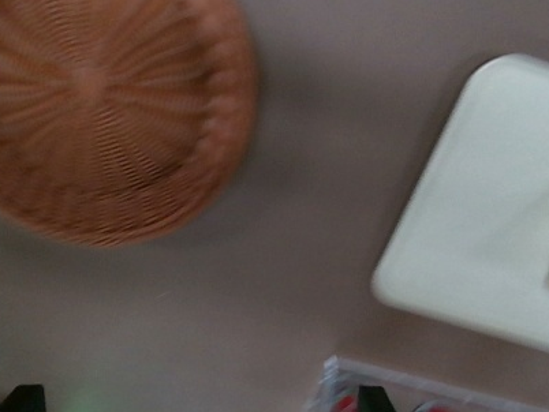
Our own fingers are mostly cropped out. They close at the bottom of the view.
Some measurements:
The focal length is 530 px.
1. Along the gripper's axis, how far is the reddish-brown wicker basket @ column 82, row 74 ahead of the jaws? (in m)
0.337 m
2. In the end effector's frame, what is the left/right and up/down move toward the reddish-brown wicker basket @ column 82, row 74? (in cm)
13.2 cm to the left; 13.3 cm up
